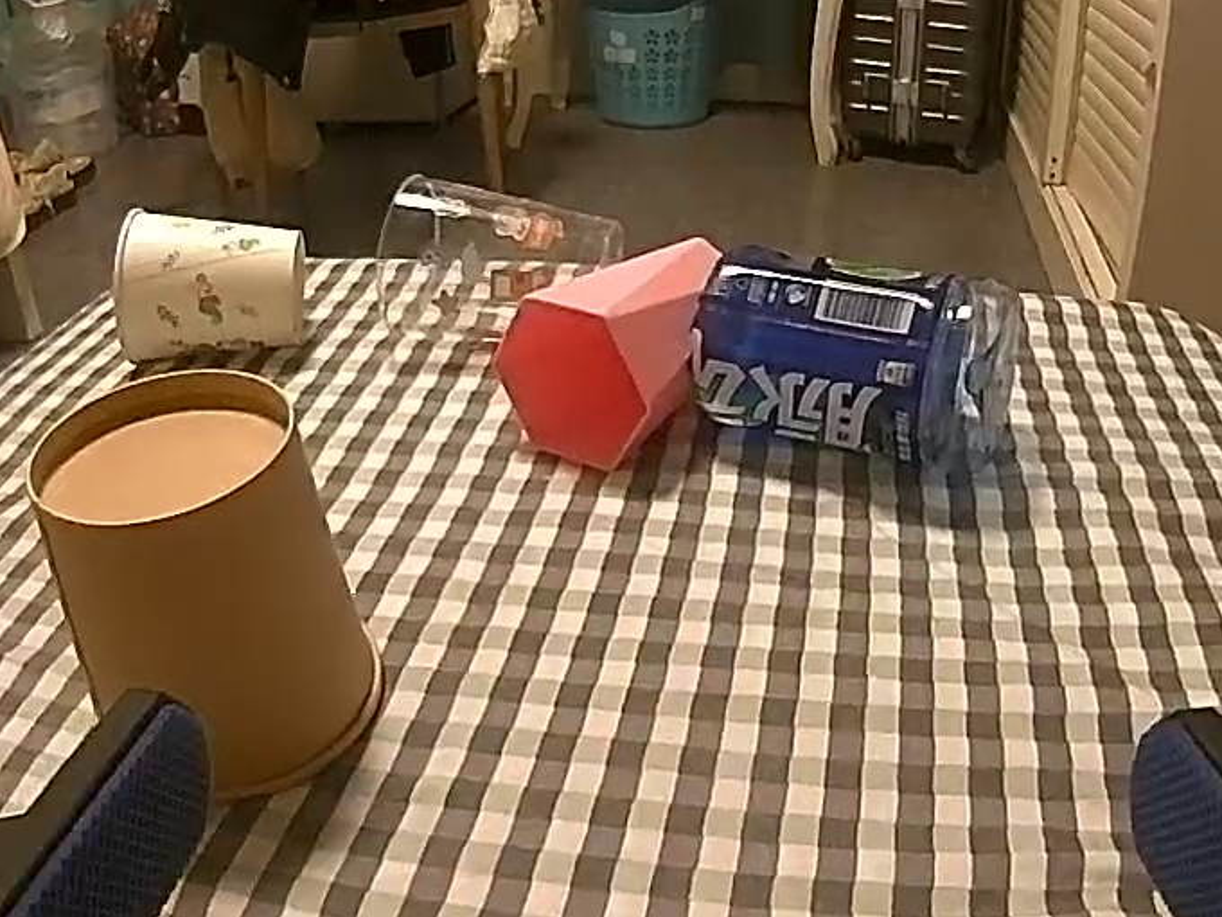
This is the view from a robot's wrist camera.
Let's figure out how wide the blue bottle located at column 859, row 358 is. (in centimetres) 6.5 cm
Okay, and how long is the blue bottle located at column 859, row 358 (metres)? 0.114 m
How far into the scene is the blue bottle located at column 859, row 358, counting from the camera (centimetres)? 37.3 cm
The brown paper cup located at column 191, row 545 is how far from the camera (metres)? 0.234 m
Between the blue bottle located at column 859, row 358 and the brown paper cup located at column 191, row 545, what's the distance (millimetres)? 226 mm
